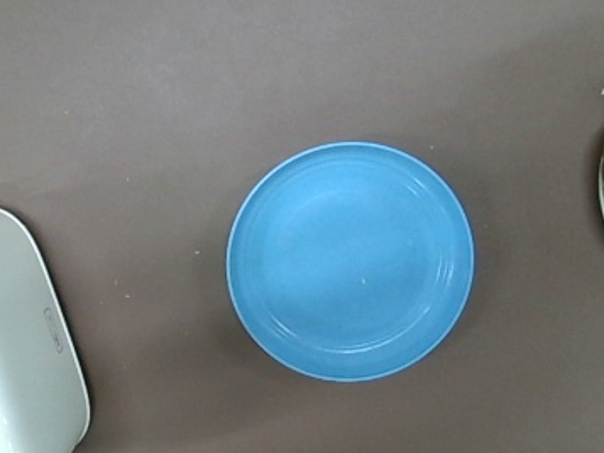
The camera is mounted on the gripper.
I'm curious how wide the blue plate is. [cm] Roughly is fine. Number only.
20
